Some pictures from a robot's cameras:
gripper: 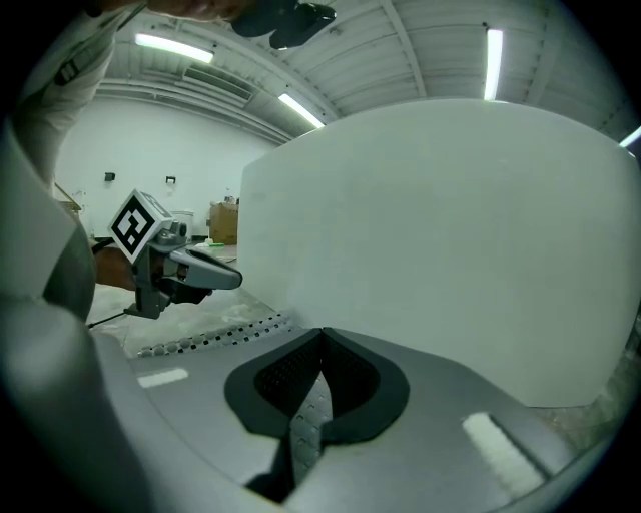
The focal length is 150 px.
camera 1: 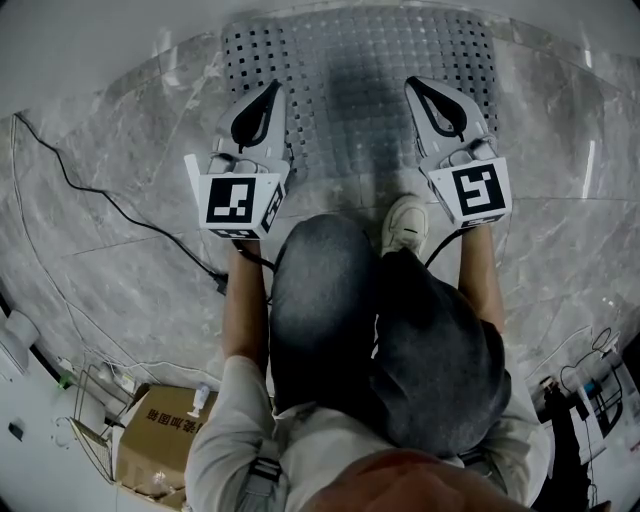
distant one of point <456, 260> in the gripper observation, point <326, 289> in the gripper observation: point <326, 289> in the gripper observation
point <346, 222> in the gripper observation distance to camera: 0.302 meters
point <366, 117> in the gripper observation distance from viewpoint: 0.252 meters
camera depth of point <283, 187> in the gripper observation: 0.411 meters
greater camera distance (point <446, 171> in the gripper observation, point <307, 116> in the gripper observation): point <307, 116> in the gripper observation
